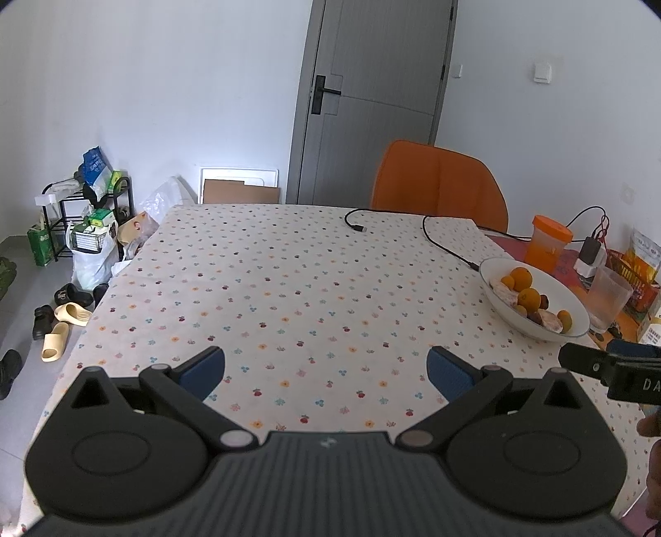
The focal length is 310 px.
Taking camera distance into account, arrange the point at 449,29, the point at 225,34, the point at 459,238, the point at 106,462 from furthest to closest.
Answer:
the point at 449,29, the point at 225,34, the point at 459,238, the point at 106,462

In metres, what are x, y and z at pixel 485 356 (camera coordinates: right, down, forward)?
(0.176, 0.090, 0.304)

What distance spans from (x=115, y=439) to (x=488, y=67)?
5.704 ft

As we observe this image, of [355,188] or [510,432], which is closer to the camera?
[510,432]

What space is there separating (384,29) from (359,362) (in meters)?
1.81

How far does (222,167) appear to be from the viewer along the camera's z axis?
1.61 meters

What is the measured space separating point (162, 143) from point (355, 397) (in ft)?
5.80

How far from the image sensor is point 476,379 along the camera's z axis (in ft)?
0.30

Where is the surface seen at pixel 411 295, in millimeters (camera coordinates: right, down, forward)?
(108, 25, 392)

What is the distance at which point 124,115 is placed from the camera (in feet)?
4.26

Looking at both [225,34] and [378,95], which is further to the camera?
[378,95]

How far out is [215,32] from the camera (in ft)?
3.86

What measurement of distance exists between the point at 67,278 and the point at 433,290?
1.95m

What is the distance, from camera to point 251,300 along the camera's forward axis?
339 millimetres

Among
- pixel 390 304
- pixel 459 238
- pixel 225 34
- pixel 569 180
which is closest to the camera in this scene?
pixel 390 304

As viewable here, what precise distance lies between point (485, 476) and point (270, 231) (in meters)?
0.48

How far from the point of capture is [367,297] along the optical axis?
1.229 feet

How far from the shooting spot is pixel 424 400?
0.24 metres

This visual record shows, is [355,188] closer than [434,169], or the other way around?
[434,169]

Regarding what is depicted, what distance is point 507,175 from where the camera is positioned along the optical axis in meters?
1.13

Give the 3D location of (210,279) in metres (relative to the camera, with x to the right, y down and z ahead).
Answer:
(-0.145, 0.003, 0.359)

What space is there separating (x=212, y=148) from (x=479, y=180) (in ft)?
4.53

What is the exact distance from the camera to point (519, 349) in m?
0.32
